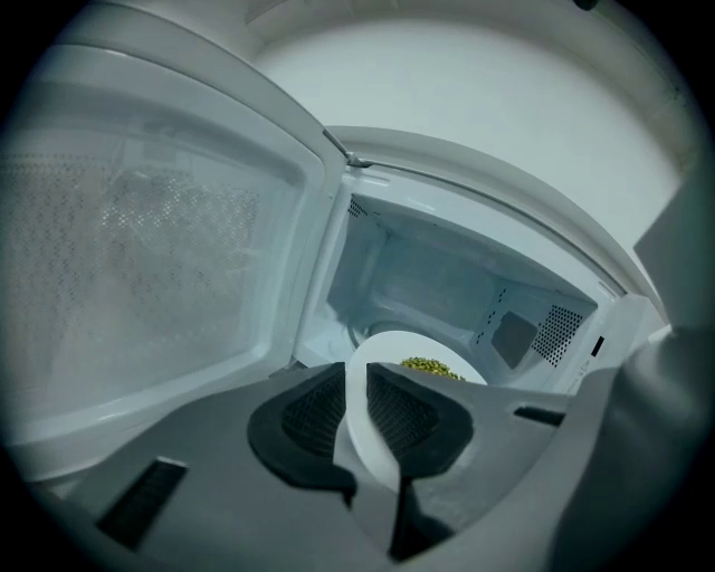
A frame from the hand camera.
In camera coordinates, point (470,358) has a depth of 28.8 cm.
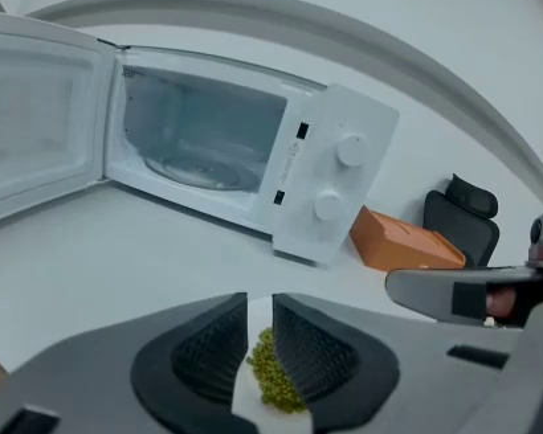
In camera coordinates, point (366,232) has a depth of 41.0 cm.
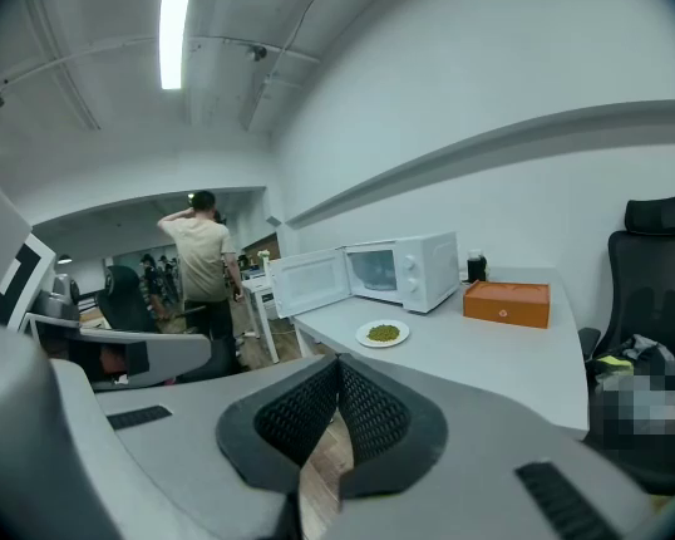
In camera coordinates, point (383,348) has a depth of 46.9 cm.
